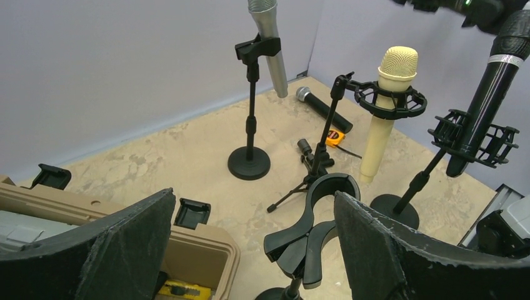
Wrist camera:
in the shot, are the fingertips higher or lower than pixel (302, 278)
higher
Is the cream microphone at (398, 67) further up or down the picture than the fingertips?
up
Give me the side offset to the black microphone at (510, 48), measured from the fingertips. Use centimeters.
32.8 to the right
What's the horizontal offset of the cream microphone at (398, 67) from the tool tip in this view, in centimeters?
17.9 to the right
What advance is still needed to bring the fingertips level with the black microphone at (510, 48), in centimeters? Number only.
25.4
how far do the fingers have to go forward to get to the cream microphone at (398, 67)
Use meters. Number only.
0.236
